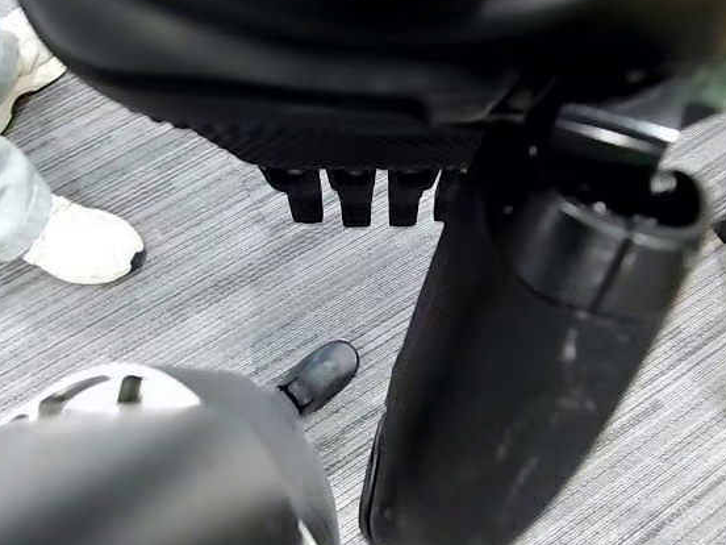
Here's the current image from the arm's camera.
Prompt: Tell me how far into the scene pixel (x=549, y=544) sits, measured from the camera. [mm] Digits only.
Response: 548

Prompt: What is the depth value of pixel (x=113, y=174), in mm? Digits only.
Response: 648

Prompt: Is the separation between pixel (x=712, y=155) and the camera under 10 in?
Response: no

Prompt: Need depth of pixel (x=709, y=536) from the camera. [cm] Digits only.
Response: 54.3

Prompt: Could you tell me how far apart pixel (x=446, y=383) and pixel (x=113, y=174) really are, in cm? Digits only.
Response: 72.6

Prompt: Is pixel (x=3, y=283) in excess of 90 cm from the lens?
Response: no

